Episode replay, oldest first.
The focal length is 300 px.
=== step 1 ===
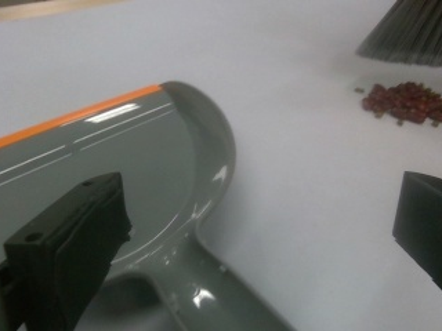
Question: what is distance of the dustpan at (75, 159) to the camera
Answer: About 19.3 cm

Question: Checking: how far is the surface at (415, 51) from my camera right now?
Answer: About 24.0 cm

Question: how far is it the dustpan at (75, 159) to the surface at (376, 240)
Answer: About 19.0 cm

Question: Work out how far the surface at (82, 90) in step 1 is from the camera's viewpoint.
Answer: About 24.9 cm

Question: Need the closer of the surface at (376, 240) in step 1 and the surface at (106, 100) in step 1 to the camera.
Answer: The surface at (376, 240) in step 1

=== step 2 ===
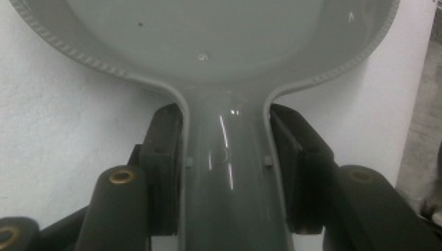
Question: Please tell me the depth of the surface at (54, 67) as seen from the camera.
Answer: About 11.3 cm

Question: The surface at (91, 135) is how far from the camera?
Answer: About 12.2 cm

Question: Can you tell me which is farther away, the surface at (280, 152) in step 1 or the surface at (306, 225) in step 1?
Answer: The surface at (280, 152) in step 1

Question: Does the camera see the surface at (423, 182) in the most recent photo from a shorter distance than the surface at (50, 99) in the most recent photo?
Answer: No

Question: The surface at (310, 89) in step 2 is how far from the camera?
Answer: About 15.8 cm

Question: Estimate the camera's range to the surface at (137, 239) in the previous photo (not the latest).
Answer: About 16.0 cm

